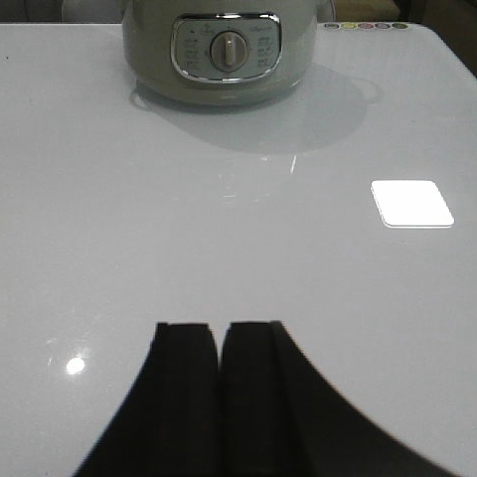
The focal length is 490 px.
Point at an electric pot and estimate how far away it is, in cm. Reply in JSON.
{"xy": [210, 52], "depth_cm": 52.8}
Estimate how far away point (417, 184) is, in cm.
49.9
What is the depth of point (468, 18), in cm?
136.7
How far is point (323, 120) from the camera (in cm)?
59.2
